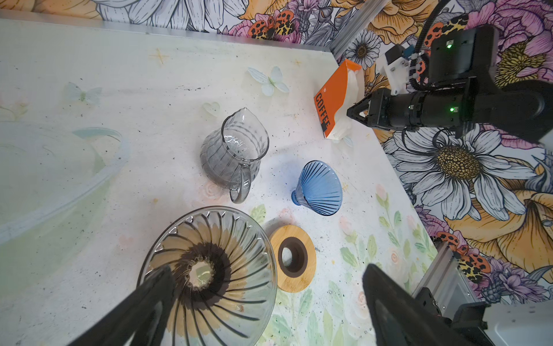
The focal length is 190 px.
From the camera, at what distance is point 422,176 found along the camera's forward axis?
0.635 metres

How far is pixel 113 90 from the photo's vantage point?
0.321m

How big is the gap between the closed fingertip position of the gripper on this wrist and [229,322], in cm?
10.8

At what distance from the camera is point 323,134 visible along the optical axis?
20.74 inches

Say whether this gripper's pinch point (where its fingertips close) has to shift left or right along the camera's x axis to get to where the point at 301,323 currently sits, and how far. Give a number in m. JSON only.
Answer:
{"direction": "right", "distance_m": 0.055}

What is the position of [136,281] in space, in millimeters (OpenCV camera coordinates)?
(-173, 139, 252)

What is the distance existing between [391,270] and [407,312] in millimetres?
505

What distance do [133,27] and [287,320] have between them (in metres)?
0.581

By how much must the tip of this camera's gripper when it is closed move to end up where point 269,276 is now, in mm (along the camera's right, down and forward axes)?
(1, 44, 84)

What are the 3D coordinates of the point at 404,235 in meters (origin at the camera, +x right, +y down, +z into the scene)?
(0.374, 0.178, 0.538)

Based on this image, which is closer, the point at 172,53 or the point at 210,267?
the point at 210,267

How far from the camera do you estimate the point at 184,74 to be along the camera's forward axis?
0.393 metres

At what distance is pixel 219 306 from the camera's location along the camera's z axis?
18.4cm

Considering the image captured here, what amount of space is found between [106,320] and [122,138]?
1.018 feet

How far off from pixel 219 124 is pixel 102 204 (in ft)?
0.718

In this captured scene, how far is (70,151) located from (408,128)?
0.537 metres

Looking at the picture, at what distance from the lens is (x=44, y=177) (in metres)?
0.246

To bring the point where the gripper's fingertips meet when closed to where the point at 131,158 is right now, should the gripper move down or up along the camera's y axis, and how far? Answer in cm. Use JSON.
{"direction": "up", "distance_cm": 6.2}

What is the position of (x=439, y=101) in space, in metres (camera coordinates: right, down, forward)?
(0.265, -0.095, 0.303)

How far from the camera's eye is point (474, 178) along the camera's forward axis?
21.20 inches

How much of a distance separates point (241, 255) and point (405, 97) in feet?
1.206

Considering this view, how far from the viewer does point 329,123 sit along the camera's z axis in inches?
19.76

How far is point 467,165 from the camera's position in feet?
1.787

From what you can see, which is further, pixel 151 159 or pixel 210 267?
pixel 151 159

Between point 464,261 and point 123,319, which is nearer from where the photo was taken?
point 123,319

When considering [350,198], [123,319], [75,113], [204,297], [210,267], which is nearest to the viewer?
[123,319]

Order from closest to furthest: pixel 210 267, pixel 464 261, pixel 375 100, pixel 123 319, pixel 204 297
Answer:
pixel 123 319 < pixel 204 297 < pixel 210 267 < pixel 375 100 < pixel 464 261
